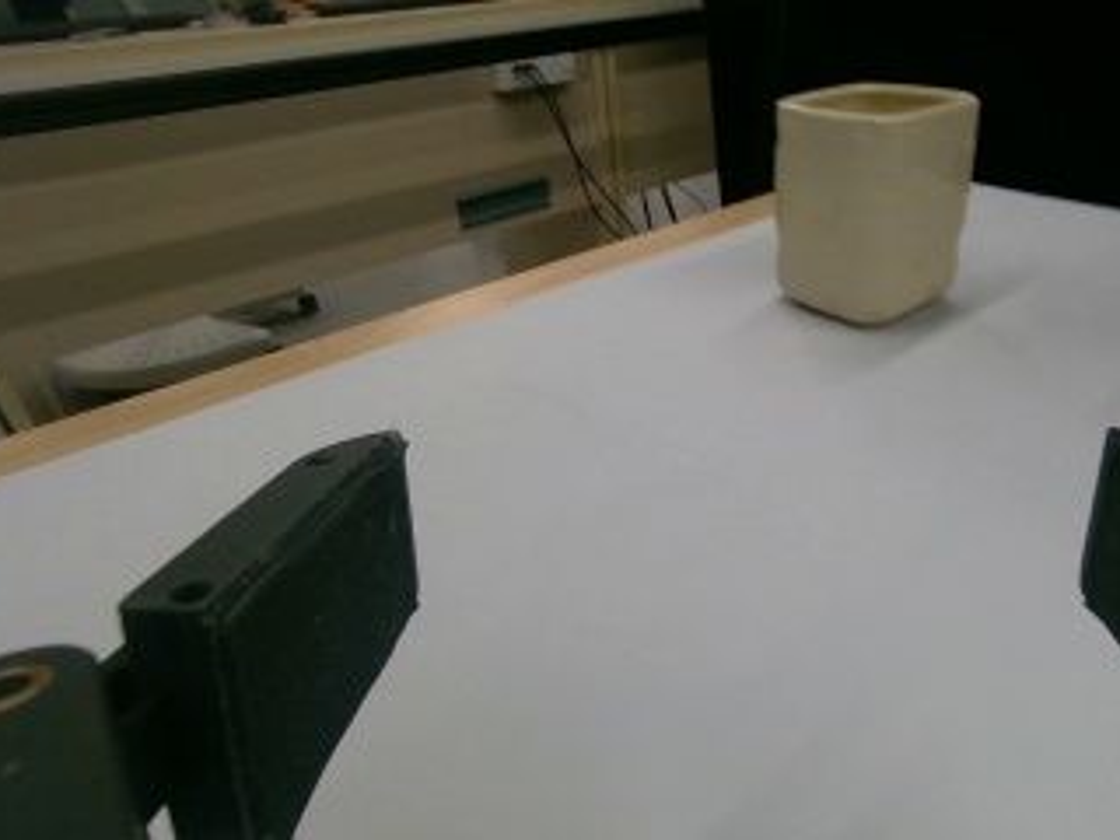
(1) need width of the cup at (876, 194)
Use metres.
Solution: 0.094
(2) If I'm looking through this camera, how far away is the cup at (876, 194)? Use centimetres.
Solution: 36.1
